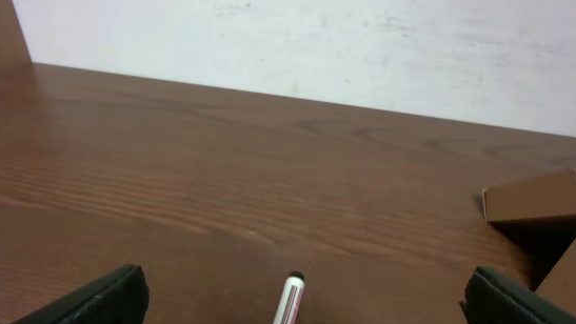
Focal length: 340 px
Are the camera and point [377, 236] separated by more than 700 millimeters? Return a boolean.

false

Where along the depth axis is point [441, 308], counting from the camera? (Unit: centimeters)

27.9 centimeters

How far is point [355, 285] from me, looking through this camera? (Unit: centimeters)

29.2 centimeters

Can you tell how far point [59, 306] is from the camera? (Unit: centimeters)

7.0 centimeters

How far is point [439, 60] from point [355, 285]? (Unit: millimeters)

419 millimeters

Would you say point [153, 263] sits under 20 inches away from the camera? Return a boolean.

true

